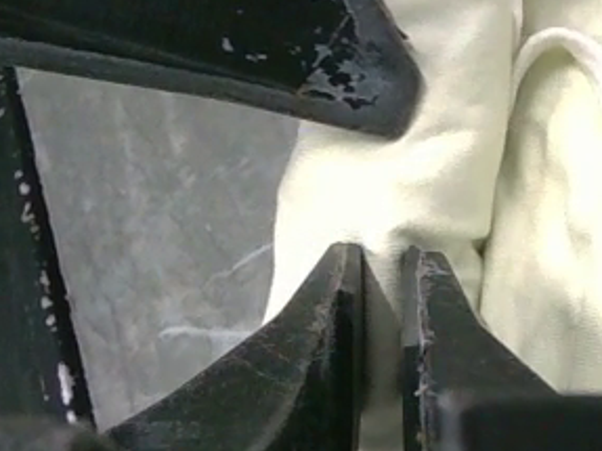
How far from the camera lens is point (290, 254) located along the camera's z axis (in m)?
0.17

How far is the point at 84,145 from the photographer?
0.856 ft

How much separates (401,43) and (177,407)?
0.256ft

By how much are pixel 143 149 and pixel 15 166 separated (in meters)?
0.06

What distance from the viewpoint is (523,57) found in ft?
0.50

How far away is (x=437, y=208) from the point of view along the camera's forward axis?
147mm

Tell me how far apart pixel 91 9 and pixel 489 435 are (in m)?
0.12

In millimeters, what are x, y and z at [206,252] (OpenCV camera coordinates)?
(-21, 6, 218)

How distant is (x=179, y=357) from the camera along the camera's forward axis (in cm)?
21.9

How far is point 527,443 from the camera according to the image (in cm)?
3.3

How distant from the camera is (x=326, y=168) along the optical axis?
163 mm

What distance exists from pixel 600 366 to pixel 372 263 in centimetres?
4.1

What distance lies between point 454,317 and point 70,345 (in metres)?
0.16

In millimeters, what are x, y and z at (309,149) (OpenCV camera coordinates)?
(2, -14, 168)

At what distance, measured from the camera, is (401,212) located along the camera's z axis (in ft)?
0.48

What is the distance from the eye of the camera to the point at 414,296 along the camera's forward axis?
123 millimetres

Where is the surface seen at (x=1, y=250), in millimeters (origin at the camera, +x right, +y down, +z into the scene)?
(-86, 7, 280)
